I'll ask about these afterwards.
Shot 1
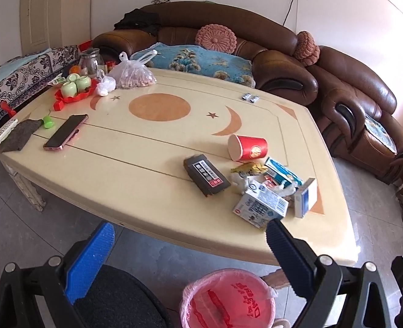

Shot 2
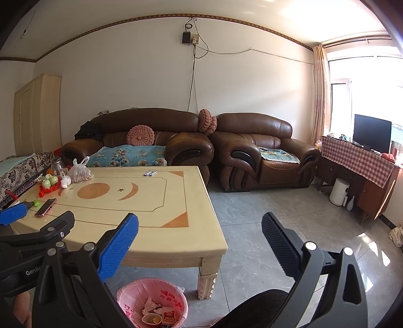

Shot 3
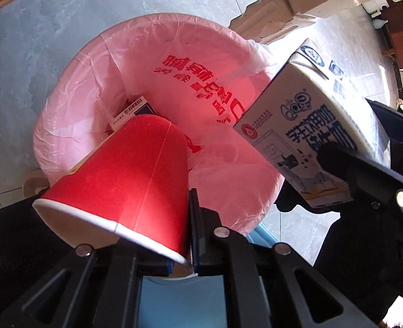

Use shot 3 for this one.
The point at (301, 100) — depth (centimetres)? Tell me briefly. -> Looks like 7.4 centimetres.
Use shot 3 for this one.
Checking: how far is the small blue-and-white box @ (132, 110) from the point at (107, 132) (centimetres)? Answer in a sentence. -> It's about 6.1 centimetres.
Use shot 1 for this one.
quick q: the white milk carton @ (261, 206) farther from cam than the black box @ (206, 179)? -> no
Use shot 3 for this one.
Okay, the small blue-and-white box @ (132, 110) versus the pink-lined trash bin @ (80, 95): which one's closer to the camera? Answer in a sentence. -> It's the pink-lined trash bin.
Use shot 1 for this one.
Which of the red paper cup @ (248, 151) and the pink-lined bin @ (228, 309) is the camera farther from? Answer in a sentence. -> The farther one is the pink-lined bin.
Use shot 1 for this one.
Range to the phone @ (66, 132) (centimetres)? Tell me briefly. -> Depth: 41.6 centimetres.
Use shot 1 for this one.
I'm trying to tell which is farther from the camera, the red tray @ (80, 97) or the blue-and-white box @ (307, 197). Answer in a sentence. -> I'd go with the red tray.
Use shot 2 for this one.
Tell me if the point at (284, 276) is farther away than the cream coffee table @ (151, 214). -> yes
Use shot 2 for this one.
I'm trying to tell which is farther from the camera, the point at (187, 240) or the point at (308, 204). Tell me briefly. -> The point at (308, 204).
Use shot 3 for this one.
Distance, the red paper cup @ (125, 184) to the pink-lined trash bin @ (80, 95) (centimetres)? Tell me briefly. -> Around 13.9 centimetres.
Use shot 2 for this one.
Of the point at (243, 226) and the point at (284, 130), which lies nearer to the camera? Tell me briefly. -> Should be the point at (243, 226).
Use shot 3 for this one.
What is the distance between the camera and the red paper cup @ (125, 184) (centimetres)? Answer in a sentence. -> I'd estimate 7.6 centimetres.
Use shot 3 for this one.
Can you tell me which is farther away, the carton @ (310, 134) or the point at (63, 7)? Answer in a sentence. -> The point at (63, 7) is more distant.
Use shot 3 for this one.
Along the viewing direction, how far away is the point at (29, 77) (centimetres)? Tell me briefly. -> Looks like 28.7 centimetres.
